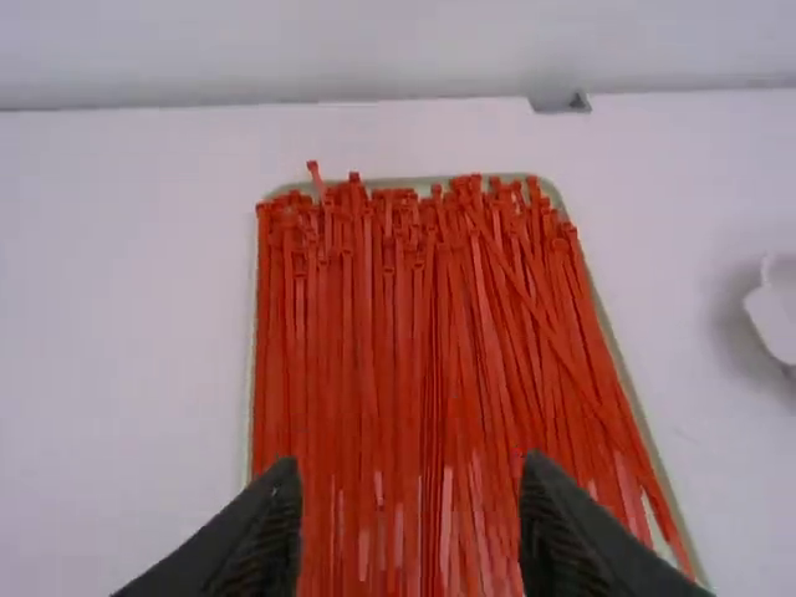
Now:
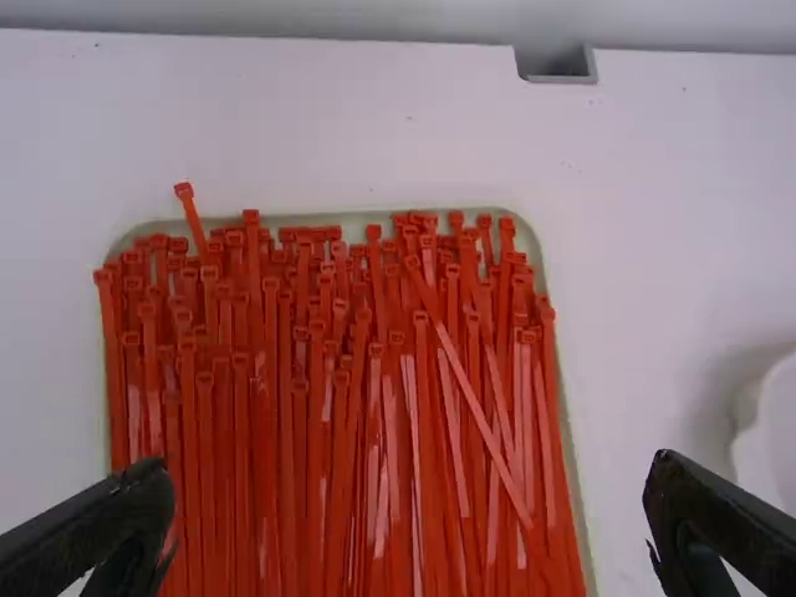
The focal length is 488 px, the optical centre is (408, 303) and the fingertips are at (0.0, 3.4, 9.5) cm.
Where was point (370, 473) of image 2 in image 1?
[442, 325]
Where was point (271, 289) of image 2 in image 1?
[368, 215]
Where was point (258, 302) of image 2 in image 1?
[359, 222]
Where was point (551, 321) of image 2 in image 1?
[575, 236]
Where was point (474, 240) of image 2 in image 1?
[510, 193]
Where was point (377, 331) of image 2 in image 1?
[442, 238]
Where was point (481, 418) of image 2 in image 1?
[526, 295]
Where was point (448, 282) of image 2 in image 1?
[492, 212]
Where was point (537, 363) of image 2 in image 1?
[568, 262]
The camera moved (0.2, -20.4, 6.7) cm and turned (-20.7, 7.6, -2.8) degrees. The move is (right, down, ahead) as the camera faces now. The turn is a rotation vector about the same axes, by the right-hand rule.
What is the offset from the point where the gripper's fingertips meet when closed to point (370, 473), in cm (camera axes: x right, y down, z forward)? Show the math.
Same point in image 1: (442, 325)
Lens distortion: small
With the camera's turn undone = (442, 325) rotated by (20.7, -7.6, 2.8) degrees = (380, 143)
Parallax in y = 143 - 473 = -330 px
Pixels from centre = 143 - 303 = -160 px
Depth = (focal length × move down - pixels from centre × move ahead) / parallax = (488 × (-20.4) - (-160) × 6.7) / (-330) = (-9955.2 - (-1072)) / (-330) = -8883.2 / (-330) = 26.9 cm
Right of the camera = (x - centre x) × depth / focal length = (370 - 408) × 26.9 / 488 = -2.1 cm
Down from the camera = (y - centre y) × depth / focal length = (473 - 303) × 26.9 / 488 = 9.4 cm
Offset = (right, down, depth) - fingertips = (-2.1, 9.4, 26.9) - (0.0, 3.4, 9.5) = (-2.1, 6.0, 17.4) cm
Would the fingertips close on that exact spot? no
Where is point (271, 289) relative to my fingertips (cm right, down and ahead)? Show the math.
Same point in image 1: (368, 215)
Lens distortion: small
With the camera's turn undone = (368, 215) rotated by (20.7, -7.6, 2.8) degrees = (300, 2)
Parallax in y = 2 - 289 = -287 px
Pixels from centre = 2 - 303 = -301 px
Depth = (focal length × move down - pixels from centre × move ahead) / parallax = (488 × (-20.4) - (-301) × 6.7) / (-287) = (-9955.2 - (-2016.7)) / (-287) = -7938.5 / (-287) = 27.7 cm
Right of the camera = (x - centre x) × depth / focal length = (271 - 408) × 27.7 / 488 = -7.8 cm
Down from the camera = (y - centre y) × depth / focal length = (289 - 303) × 27.7 / 488 = -0.8 cm
Offset = (right, down, depth) - fingertips = (-7.8, -0.8, 27.7) - (0.0, 3.4, 9.5) = (-7.8, -4.2, 18.2) cm
Would the fingertips close on that exact spot? no
